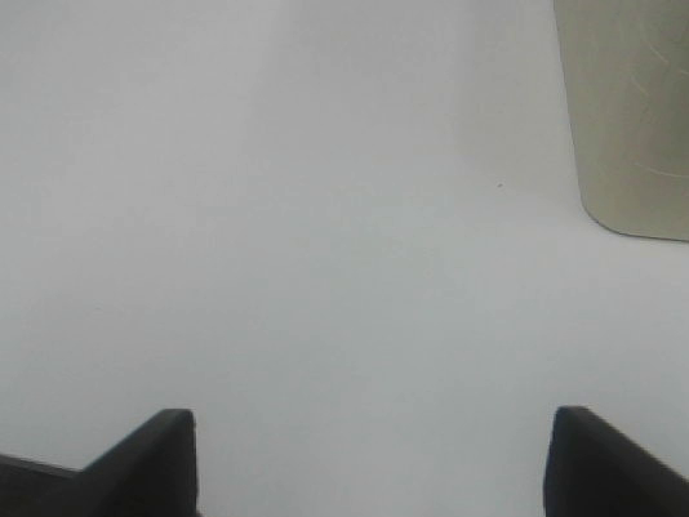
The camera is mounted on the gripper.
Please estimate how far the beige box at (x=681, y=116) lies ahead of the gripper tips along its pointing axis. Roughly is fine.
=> Approximately 9 in
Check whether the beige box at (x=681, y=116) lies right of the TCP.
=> Yep
